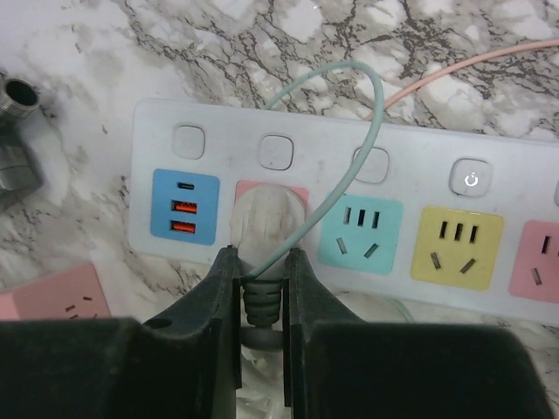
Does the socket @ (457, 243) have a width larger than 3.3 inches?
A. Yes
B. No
B. No

